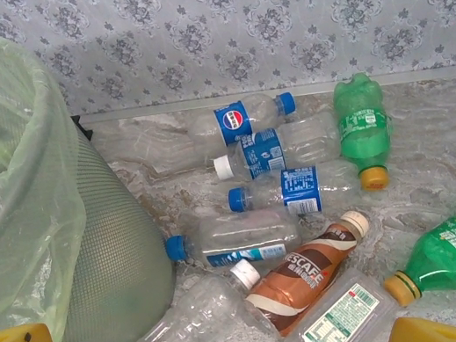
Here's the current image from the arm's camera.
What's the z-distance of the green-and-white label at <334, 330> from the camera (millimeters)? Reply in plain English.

About 313 mm.

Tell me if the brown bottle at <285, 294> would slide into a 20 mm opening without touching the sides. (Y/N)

N

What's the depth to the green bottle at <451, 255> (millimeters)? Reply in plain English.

That's 320 mm.

